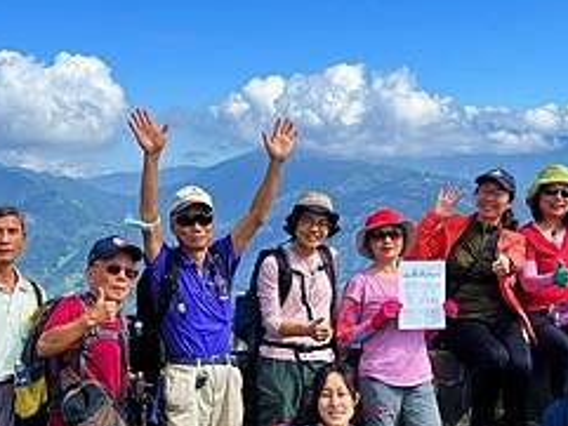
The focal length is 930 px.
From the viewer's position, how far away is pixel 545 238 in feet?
28.3

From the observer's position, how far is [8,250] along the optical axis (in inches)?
264

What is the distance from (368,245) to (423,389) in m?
1.32

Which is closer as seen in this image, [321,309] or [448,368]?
[321,309]

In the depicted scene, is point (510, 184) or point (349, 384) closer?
point (349, 384)

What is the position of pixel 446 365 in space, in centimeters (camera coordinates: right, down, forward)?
(162, 153, 924)

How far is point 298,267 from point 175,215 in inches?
46.1

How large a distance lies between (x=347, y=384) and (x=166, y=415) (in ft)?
5.01

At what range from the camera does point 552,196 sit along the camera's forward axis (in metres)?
8.50

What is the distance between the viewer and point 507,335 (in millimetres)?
8447

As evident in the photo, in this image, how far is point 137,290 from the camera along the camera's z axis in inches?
301

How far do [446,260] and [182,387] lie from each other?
2.83 metres

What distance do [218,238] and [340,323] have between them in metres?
1.39

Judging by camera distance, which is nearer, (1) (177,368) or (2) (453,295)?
(1) (177,368)

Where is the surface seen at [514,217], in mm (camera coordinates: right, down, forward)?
(2142, 55, 8736)

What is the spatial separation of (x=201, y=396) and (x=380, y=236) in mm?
2075

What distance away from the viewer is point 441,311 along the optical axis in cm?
787

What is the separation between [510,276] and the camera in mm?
8406

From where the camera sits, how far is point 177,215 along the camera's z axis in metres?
7.31

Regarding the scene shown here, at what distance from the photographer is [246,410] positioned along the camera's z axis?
27.8ft

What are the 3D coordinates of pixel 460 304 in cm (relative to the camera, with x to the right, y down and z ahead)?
(163, 86, 860)
